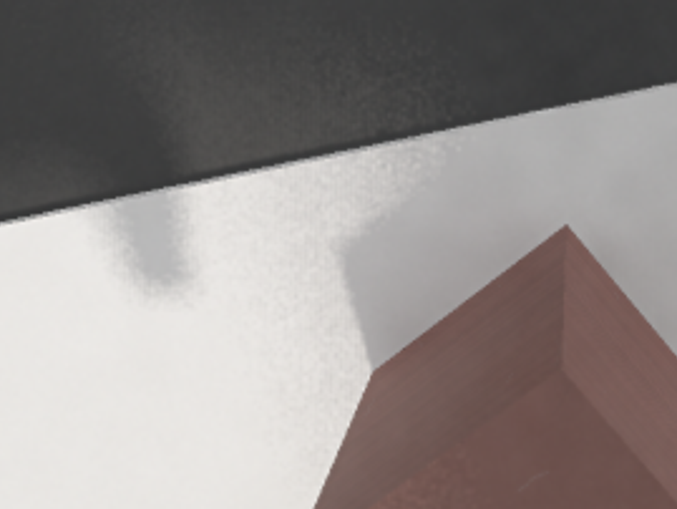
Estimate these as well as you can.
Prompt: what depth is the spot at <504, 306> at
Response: 128 mm.

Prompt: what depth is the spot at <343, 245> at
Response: 145 mm.

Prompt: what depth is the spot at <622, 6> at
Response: 131 mm.

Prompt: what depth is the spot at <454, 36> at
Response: 137 mm.

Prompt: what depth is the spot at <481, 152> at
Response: 137 mm.

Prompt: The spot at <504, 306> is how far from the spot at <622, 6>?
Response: 40 mm.

